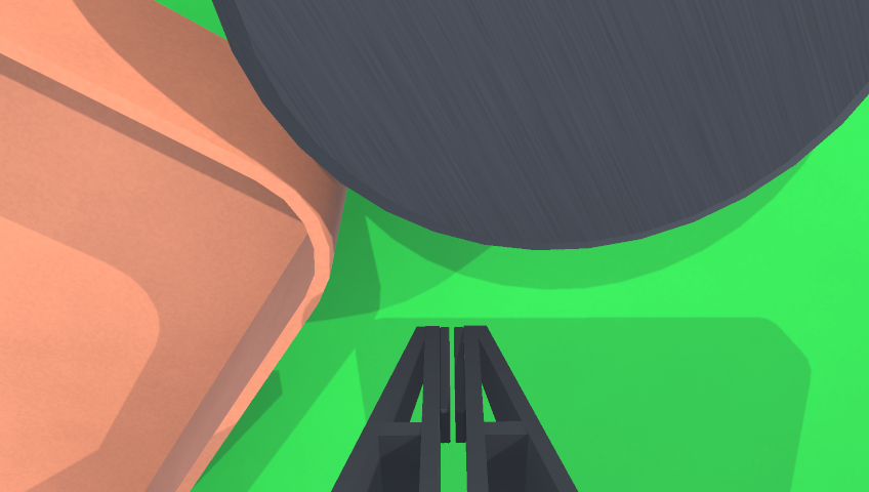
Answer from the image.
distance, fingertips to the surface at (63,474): 11.5 cm
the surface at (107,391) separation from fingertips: 8.7 cm
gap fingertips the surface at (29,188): 8.0 cm
